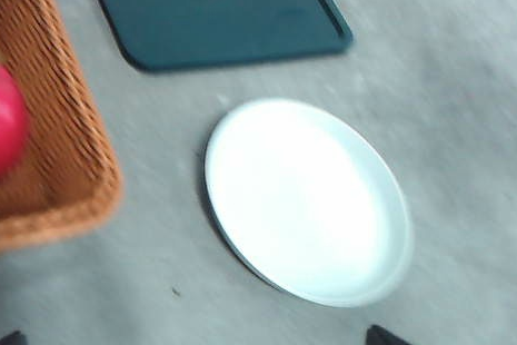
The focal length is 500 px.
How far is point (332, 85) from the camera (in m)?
0.52
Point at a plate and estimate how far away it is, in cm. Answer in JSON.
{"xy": [307, 201], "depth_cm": 43.0}
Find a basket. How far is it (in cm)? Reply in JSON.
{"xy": [73, 191], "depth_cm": 31.9}
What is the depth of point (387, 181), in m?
0.46
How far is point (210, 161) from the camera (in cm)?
39.9
